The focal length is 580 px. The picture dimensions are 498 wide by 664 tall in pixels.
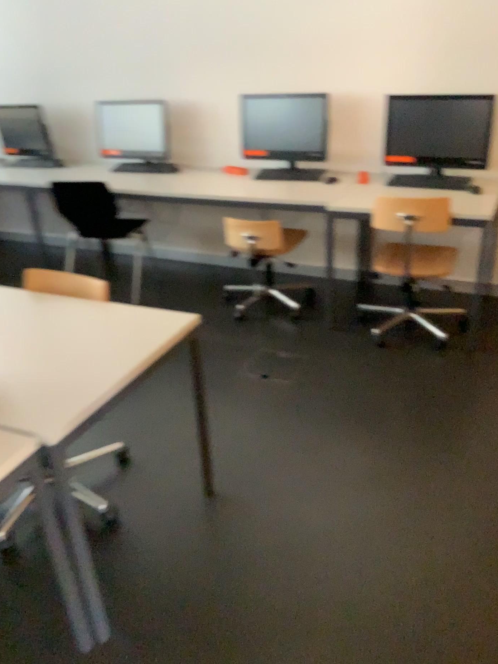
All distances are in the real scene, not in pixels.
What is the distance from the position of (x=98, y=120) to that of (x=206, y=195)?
1353mm

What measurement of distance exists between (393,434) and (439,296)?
150 cm

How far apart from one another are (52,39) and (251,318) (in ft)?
8.55

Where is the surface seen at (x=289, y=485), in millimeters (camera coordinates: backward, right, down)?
(-2211, 153, 582)

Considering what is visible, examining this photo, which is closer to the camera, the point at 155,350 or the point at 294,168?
the point at 155,350

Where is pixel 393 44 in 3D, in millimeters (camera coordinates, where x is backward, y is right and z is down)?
(-3328, 838, -1660)

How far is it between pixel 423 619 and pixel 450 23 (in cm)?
299

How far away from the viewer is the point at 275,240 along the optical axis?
3451mm

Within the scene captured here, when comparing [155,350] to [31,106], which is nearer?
[155,350]

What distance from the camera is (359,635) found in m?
1.65

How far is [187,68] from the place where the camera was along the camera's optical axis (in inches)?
155

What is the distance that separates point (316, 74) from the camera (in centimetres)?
363

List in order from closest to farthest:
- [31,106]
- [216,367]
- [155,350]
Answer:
[155,350]
[216,367]
[31,106]

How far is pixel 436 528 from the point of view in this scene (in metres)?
1.98

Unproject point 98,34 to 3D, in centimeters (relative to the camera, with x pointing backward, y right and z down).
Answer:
(-406, -106, -210)

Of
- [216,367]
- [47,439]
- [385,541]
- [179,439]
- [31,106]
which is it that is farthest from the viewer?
[31,106]

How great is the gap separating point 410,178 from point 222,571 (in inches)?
94.3

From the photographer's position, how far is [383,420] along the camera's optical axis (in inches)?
101

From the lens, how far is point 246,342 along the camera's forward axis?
130 inches

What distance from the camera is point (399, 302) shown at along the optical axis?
3660 mm

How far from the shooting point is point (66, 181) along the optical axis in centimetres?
359

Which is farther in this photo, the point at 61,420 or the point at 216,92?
the point at 216,92

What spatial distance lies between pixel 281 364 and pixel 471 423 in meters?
1.00
